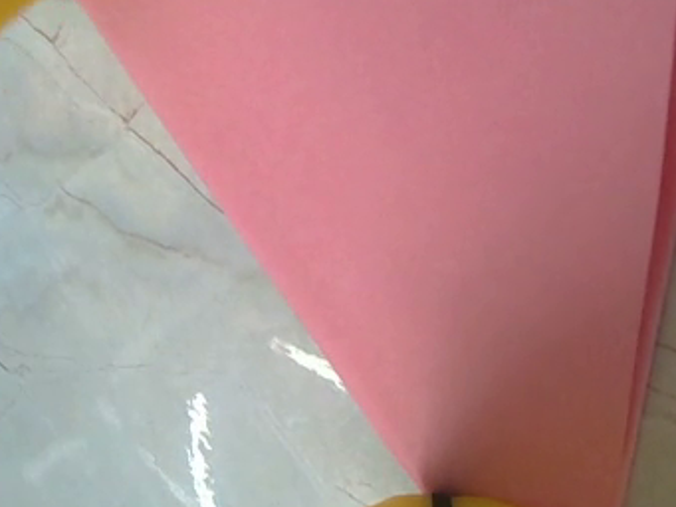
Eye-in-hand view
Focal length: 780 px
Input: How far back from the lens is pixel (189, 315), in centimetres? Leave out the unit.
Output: 11.0
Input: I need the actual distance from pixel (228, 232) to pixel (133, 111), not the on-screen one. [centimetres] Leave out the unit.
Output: 1.9
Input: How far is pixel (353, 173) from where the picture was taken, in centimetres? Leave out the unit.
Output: 7.9
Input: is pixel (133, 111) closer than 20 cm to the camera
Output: yes
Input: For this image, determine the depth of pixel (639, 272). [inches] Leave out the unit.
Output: 2.5
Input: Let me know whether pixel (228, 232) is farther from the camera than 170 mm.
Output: no
